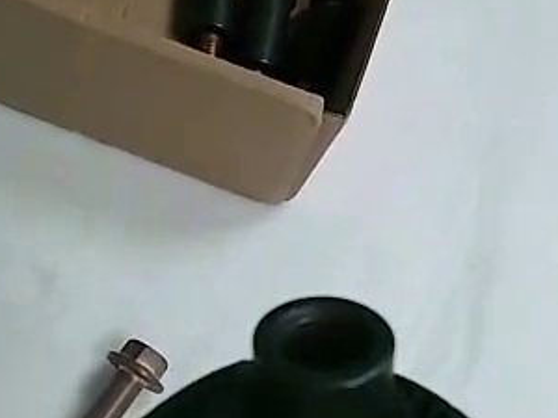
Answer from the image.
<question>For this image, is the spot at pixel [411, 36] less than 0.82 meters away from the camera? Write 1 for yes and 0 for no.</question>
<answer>1</answer>
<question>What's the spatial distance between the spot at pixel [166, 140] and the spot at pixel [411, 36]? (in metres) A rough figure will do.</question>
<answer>0.12 meters</answer>
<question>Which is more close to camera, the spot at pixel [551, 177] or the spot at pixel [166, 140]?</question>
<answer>the spot at pixel [166, 140]</answer>
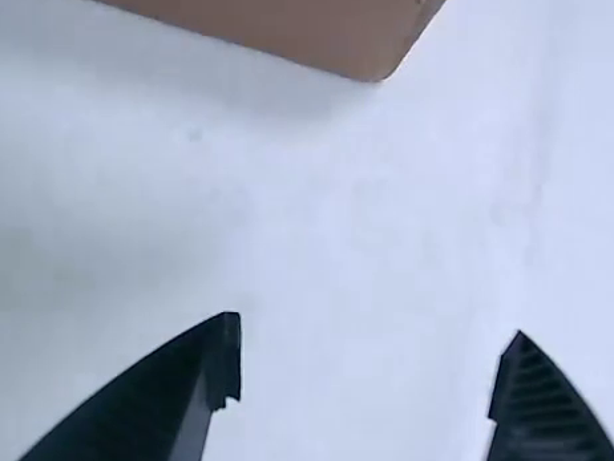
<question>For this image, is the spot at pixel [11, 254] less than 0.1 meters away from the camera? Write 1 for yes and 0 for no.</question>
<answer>0</answer>
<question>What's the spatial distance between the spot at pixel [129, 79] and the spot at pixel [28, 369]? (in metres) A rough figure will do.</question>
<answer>0.13 meters</answer>
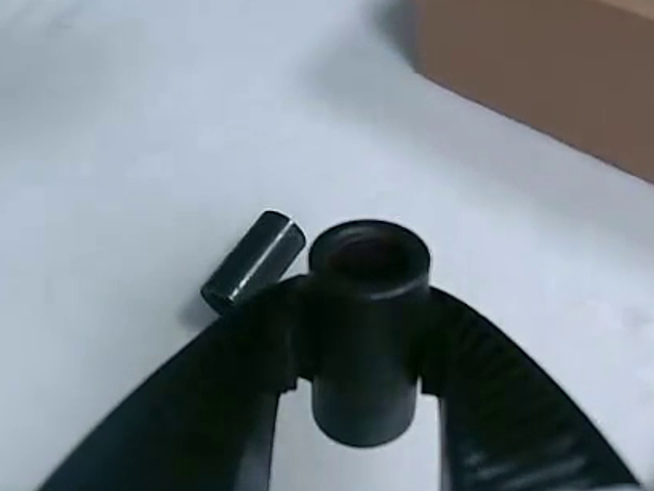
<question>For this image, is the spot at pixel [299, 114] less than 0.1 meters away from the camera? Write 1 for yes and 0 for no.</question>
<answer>0</answer>
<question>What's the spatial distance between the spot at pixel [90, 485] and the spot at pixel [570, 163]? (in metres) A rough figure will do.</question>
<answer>0.21 meters</answer>
